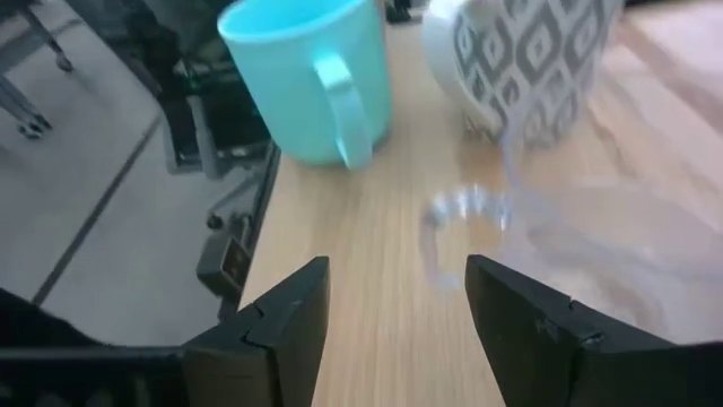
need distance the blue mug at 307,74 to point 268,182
~13 inches

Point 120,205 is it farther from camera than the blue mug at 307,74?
yes

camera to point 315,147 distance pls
~8 inches

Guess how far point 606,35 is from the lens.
~6 inches

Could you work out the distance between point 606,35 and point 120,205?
~89 inches

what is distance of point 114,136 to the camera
~97 inches

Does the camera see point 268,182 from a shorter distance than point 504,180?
no

